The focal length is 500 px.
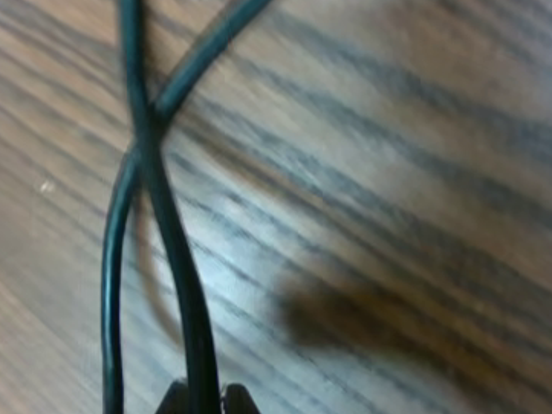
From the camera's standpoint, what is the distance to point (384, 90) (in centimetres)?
9.4

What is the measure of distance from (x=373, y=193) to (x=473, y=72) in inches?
1.05

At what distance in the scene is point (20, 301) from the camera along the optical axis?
0.454 ft

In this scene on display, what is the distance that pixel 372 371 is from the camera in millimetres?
108

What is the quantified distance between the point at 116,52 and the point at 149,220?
0.128ft

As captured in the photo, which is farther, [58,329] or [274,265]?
[58,329]

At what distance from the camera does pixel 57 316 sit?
13.5 centimetres

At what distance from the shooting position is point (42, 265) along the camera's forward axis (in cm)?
13.2

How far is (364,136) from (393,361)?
0.154 feet

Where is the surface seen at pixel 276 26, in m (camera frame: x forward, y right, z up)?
(0.097, 0.000, 0.035)

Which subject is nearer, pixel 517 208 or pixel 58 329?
pixel 517 208

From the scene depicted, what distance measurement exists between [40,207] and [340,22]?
3.49 inches

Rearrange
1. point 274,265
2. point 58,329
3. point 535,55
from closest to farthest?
point 535,55 → point 274,265 → point 58,329

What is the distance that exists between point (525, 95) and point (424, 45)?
1.8cm

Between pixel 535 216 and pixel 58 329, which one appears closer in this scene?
pixel 535 216

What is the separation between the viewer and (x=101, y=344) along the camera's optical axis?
0.132 metres

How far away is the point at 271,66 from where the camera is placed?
99 mm

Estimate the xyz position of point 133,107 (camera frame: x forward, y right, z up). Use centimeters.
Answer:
(10.9, -3.2, 2.2)

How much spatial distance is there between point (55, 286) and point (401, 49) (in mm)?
105

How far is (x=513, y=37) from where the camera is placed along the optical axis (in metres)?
0.086

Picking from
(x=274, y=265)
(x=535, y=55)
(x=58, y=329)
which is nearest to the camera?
(x=535, y=55)

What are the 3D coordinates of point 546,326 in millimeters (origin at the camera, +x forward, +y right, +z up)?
(94, 49, -22)

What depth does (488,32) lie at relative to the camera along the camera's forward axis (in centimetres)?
8.7
